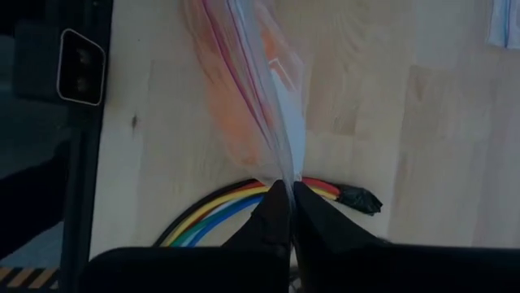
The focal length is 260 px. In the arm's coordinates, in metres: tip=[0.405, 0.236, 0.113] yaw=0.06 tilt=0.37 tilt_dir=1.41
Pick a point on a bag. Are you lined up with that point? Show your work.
Bag: at (258, 146)
Going straight down, the gripper lands at: (262, 169)
Offset right in the picture ~ -0.004 m
Offset up in the picture ~ 0.019 m
Picture right, in the arm's axes = (cos(yaw), sin(yaw)) = (cos(0.06), sin(0.06)) = (0.998, 0.060)
Picture up, in the arm's axes = (-sin(yaw), cos(yaw)) = (-0.060, 0.998)
Move = offset right * picture right + offset up * picture up = -0.004 * (0.998, 0.060) + 0.019 * (-0.060, 0.998) = (-0.005, 0.019) m
New position = tip + move = (0.405, 0.236) + (-0.005, 0.019) = (0.400, 0.255) m
Distance to move = sqrt((-0.005)**2 + 0.019**2) = 0.01965 m
Lined up (within 0.02 m)? 0.01965 < 0.02, so yes
